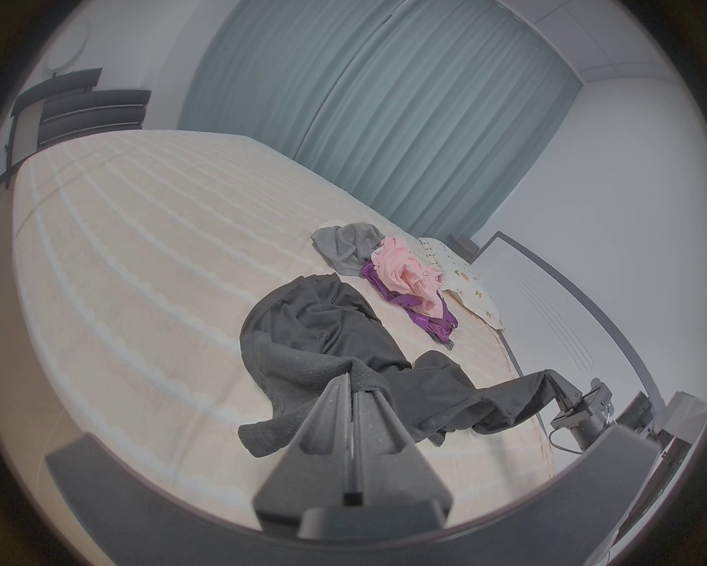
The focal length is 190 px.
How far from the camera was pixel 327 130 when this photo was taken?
4.208 feet

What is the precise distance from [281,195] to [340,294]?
1.474 ft

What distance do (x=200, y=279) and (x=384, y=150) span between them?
5.169 feet

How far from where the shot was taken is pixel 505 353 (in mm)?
689

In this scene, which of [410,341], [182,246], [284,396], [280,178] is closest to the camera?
[284,396]

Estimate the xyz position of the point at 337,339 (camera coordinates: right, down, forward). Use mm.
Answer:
(-23, 84, 275)

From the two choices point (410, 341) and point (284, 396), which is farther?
point (410, 341)

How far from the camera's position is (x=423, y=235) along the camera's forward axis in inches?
64.89

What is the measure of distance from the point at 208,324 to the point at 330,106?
1.75 metres

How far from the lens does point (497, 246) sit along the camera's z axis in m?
1.14

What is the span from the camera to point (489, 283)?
1054 millimetres

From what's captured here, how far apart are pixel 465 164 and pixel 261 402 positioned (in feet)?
6.05

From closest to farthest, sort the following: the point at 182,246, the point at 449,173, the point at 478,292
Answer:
the point at 182,246, the point at 478,292, the point at 449,173

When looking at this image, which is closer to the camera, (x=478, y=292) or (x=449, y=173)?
(x=478, y=292)

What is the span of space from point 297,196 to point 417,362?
0.67 m

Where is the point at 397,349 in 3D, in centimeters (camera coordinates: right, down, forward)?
(8.0, 11.9, 32.6)

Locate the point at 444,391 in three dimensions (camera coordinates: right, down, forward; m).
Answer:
(0.123, 0.146, 0.220)

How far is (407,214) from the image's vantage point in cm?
155.7

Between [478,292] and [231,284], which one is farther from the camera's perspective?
[478,292]

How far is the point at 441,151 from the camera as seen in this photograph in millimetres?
1240

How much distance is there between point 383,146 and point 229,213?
140.4 cm

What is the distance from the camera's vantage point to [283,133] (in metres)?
1.32

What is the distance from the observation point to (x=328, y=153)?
1386 mm
